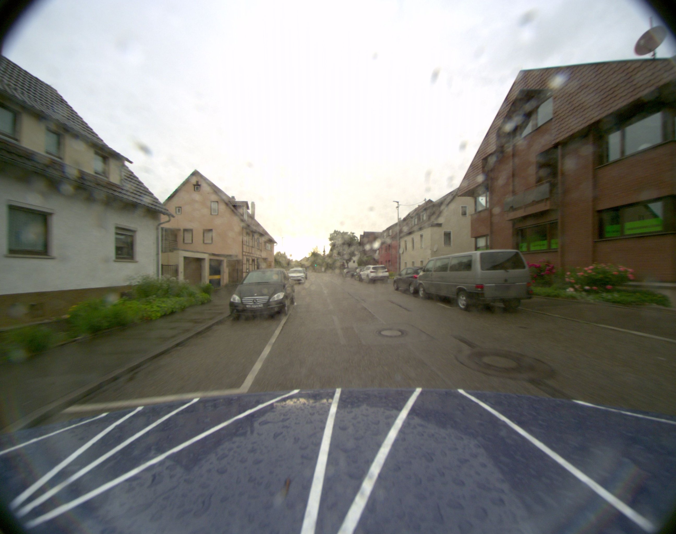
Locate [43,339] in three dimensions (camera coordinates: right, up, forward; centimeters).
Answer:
(-554, -131, 445)

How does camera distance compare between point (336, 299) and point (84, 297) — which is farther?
point (336, 299)

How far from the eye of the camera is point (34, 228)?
21.8 ft

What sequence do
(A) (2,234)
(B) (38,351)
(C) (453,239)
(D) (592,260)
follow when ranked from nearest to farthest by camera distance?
(B) (38,351) → (A) (2,234) → (D) (592,260) → (C) (453,239)

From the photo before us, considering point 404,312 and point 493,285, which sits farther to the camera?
point 404,312

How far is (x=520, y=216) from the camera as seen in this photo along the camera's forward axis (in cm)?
1188

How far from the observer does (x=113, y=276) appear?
889 cm

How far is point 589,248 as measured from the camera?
9293 millimetres

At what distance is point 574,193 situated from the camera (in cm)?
983

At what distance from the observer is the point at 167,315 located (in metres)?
7.55

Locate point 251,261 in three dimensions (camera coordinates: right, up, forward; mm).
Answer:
(-9392, 835, 25315)

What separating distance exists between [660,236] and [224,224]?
26.3 m

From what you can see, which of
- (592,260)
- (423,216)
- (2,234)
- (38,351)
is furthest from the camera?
(423,216)

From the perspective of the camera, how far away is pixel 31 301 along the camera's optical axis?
6.46m

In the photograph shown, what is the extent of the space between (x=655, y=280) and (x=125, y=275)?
18.5 metres

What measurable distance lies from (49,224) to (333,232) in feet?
163

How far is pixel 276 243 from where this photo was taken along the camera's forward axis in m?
38.0

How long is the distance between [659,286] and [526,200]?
6.25 metres

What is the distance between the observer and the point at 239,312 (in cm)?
710

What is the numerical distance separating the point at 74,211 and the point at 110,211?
49.1 inches

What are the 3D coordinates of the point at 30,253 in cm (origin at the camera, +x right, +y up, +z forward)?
(-855, 46, 658)

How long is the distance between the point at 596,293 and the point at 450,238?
15.6 meters
